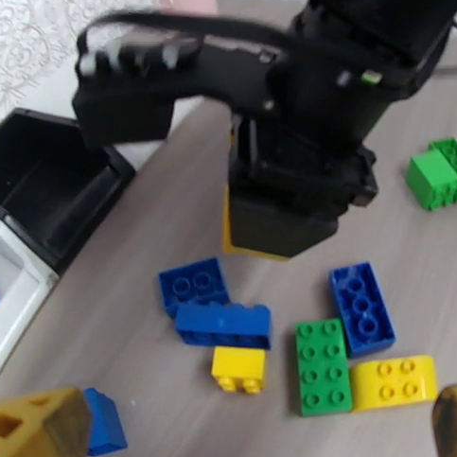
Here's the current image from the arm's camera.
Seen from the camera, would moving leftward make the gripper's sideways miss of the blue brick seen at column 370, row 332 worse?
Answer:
yes
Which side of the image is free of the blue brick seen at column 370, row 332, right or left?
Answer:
left
